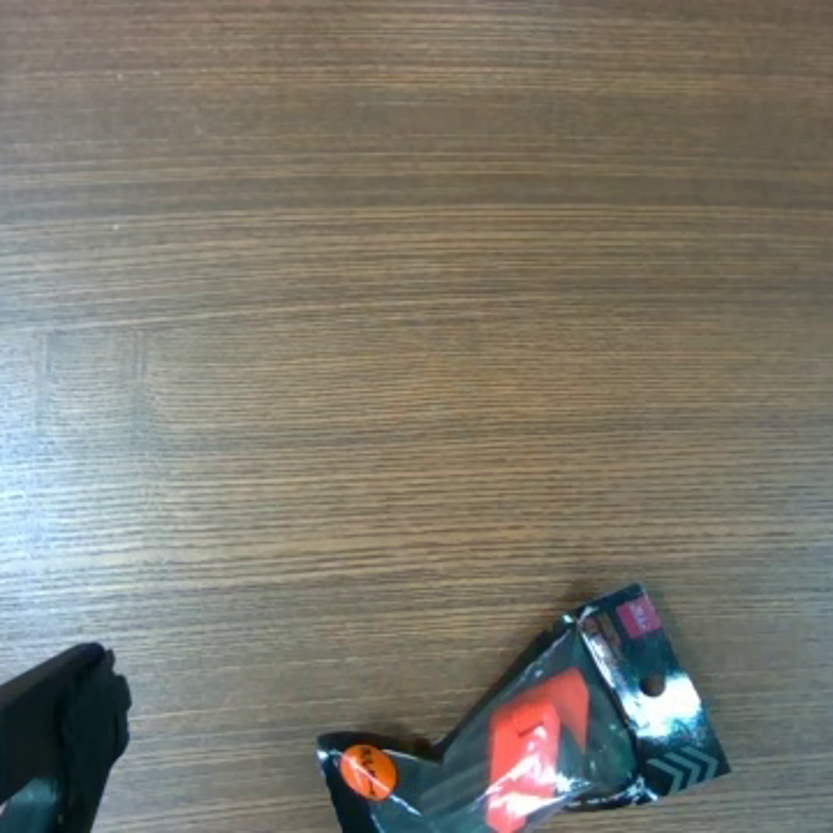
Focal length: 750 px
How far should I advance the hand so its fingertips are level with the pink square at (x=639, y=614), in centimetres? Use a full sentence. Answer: To be level with the pink square at (x=639, y=614), the gripper must still advance 15.5 cm.
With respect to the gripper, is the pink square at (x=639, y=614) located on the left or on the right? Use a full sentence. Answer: To bring the tool in line with the pink square at (x=639, y=614), nudge it right.
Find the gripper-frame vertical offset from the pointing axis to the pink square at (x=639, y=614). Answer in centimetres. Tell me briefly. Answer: Shift 12.2 cm down.
